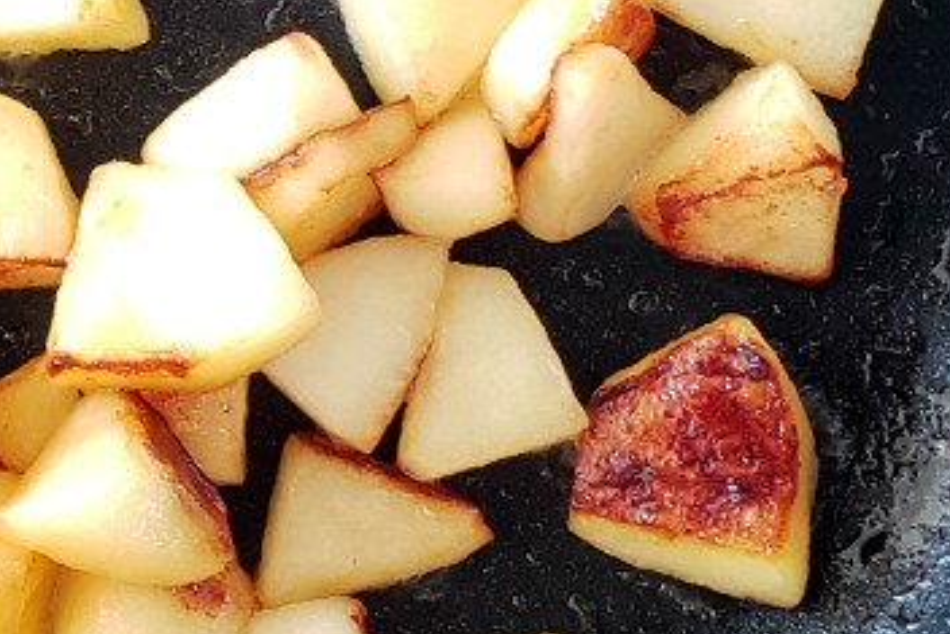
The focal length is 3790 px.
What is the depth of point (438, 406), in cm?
41.1
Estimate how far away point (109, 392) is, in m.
0.40
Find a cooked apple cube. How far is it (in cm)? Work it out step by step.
Location: (703, 468)
Endpoints: (670, 343), (748, 602)
Size in the image = sqrt((748 - 670)^2 + (602 - 343)^2) = 270 px
Physical size: about 2.9 cm
Distance = focal length * physical size / size in the image = 3790 * 2.9 / 270 = 40.7 cm
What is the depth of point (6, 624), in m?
0.40
